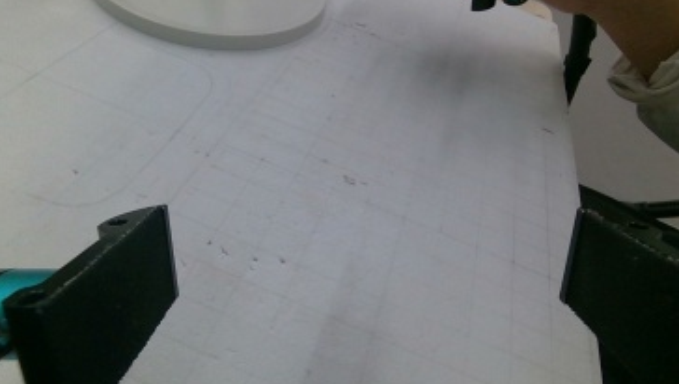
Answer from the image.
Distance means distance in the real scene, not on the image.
The estimated distance from the point at (40,123) to the point at (366,237) is 7.9 inches.
The point at (40,123) appears at a camera distance of 9.1 inches.
The range from the camera to the point at (331,12) is 15.7 inches.
Compared with the point at (207,15), the point at (618,28) is farther from the lens by 2.2 inches.
The point at (437,250) and the point at (207,15) sit about 9.9 inches from each other.
For the point at (338,49) versus the point at (437,250), the deeper object is the point at (338,49).
The distance separating the point at (618,28) and the point at (331,12) is roughly 10.4 inches.
